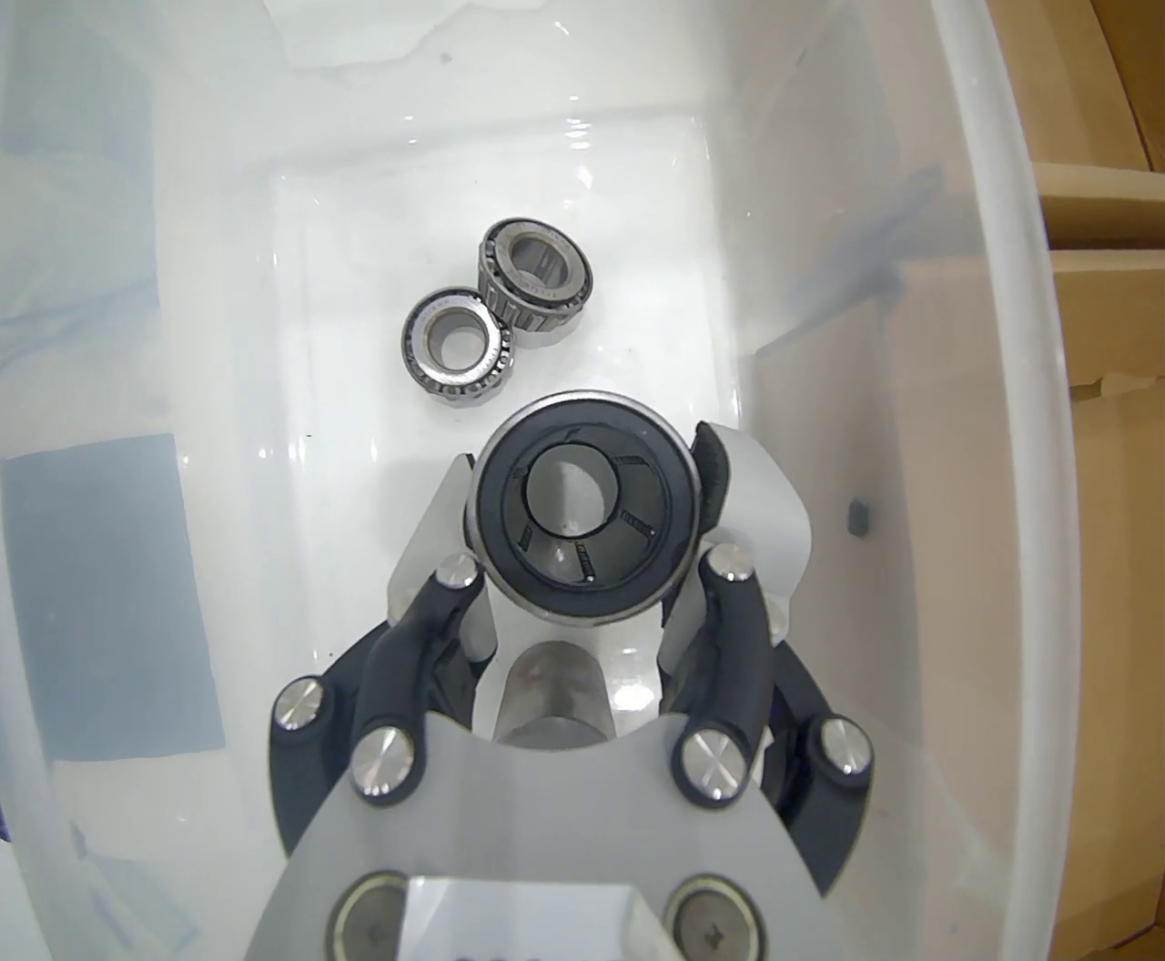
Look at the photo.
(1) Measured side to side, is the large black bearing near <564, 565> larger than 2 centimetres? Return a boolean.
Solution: true
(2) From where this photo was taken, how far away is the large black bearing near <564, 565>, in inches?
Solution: 4.1
